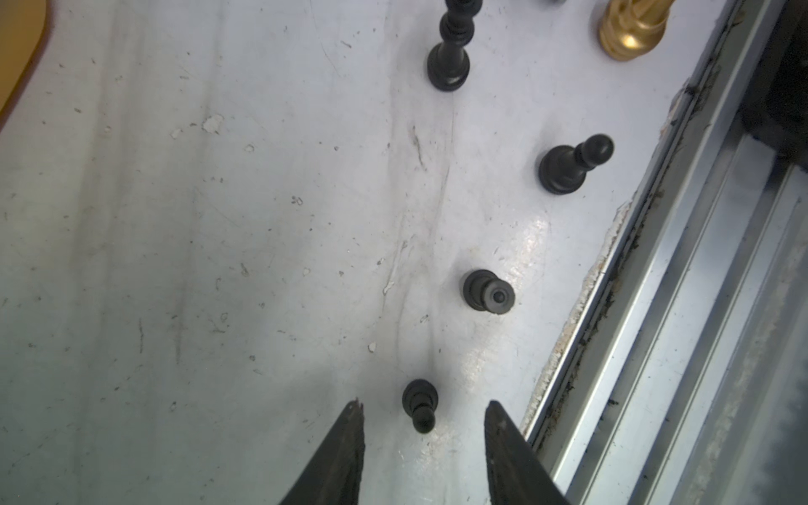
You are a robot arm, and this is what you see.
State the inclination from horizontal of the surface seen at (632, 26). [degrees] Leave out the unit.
46

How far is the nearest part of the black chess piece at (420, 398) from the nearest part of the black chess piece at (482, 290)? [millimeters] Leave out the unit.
36

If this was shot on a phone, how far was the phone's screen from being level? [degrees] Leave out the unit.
3

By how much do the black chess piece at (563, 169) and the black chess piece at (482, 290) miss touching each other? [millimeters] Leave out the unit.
44

